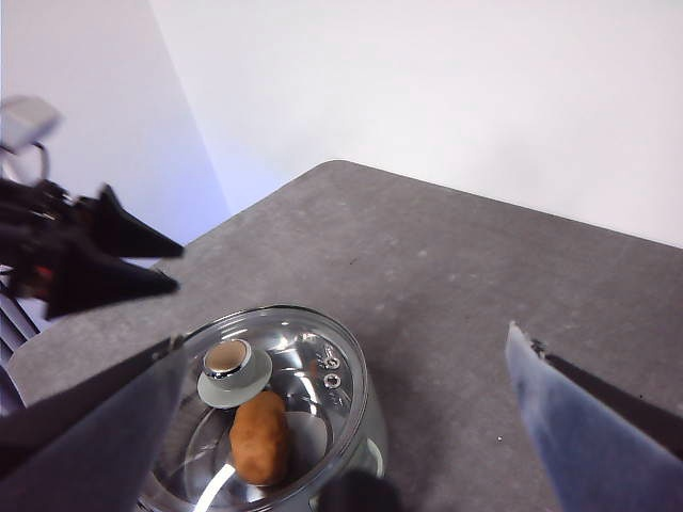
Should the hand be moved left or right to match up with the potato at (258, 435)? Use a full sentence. The lateral correction needed for the potato at (258, 435) is to the left.
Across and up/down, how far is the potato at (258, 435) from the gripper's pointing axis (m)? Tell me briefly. You'd move 0.087 m left and 0.257 m down.
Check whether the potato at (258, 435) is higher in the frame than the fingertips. No.
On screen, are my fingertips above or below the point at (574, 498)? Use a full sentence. In the frame, the fingertips are above the point at (574, 498).
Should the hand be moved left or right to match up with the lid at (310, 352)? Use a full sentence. The lateral correction needed for the lid at (310, 352) is to the left.
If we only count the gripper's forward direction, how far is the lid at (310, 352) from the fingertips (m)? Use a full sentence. In the pointing direction, the distance still to close between the jaws and the lid at (310, 352) is 0.346 m.
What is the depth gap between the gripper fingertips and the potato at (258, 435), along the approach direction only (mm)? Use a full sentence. The remaining forward travel before the fingers are even with the potato at (258, 435) is 253 mm.
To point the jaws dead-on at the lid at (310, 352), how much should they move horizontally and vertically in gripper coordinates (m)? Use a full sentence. It's 0.044 m left and 0.224 m down in the gripper's frame.
